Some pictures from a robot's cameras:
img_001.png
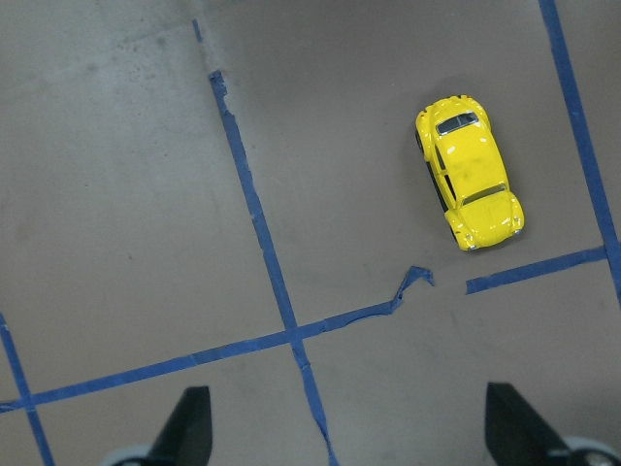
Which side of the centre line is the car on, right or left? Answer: right
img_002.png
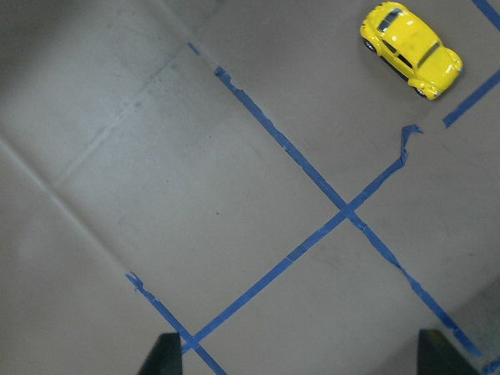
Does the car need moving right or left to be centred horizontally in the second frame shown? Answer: left
